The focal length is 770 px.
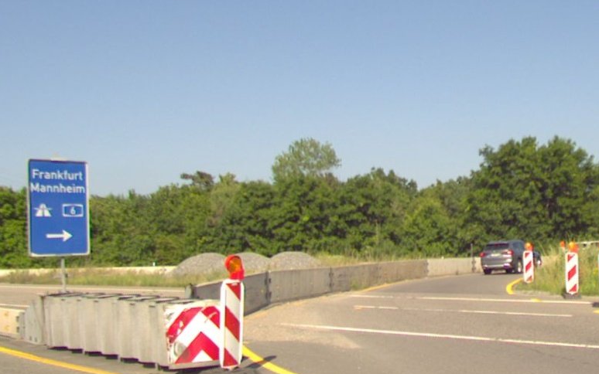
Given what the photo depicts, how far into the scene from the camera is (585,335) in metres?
11.2

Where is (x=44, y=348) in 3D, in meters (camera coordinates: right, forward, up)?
(-4.18, 13.39, -2.64)

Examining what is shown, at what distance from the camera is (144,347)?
1061 cm

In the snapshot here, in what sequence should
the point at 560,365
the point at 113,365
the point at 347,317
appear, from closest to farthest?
the point at 560,365 → the point at 113,365 → the point at 347,317

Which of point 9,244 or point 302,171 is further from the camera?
point 9,244

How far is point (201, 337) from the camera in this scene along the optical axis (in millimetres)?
9831

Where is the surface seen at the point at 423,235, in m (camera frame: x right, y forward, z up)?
(11.11, 67.79, -4.17)

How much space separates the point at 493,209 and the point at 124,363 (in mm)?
56357

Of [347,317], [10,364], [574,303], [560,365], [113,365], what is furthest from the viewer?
[574,303]

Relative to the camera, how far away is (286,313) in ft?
58.8

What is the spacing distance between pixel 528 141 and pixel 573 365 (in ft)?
204

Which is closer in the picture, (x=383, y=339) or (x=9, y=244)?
(x=383, y=339)

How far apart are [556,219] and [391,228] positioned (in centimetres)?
1433

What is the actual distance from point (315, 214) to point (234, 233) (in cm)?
727

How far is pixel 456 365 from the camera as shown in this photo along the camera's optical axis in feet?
30.6

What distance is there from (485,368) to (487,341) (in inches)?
87.3

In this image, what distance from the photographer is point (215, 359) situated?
9.86m

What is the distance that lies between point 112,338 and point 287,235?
5466 cm

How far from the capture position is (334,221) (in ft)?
218

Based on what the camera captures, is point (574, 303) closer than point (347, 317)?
No

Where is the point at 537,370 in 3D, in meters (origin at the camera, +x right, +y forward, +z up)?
(2.75, 8.56, -2.07)

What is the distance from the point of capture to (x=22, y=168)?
17098mm

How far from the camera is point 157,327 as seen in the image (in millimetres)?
10344
